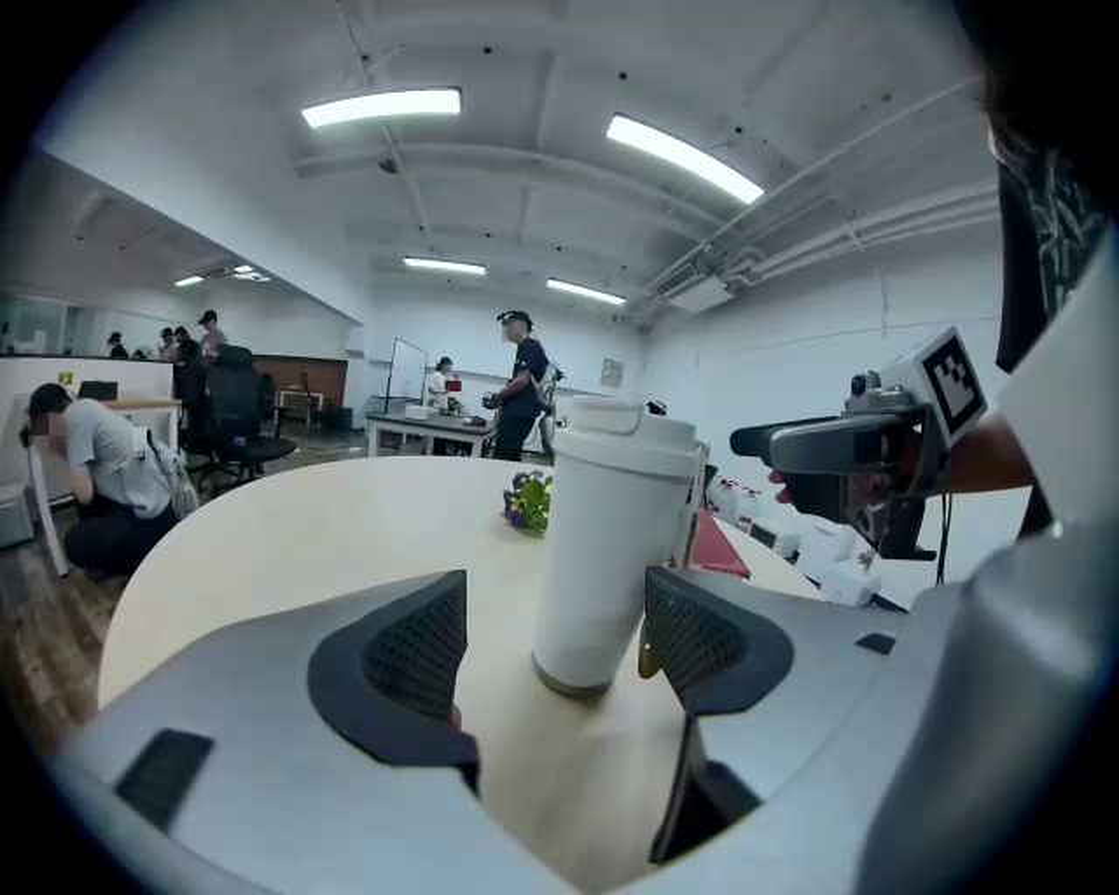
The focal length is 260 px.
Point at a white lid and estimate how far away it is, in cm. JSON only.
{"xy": [612, 434], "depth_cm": 12.7}
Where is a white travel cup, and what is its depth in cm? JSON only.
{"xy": [623, 474], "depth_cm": 12.4}
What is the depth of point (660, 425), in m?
0.122
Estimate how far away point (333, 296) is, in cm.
305.6
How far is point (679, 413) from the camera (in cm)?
435.3
